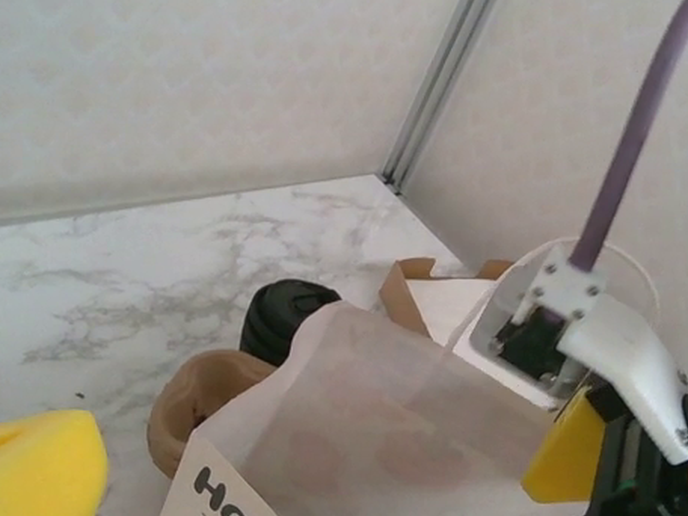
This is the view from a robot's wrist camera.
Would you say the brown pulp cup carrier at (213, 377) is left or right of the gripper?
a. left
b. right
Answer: a
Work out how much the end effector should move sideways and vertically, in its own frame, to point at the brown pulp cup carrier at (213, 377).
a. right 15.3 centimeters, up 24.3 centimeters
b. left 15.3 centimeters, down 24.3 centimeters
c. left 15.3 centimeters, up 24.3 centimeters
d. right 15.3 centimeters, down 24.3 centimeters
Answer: b
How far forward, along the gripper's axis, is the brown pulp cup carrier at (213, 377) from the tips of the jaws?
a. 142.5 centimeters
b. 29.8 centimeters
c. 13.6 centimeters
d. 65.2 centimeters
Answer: b
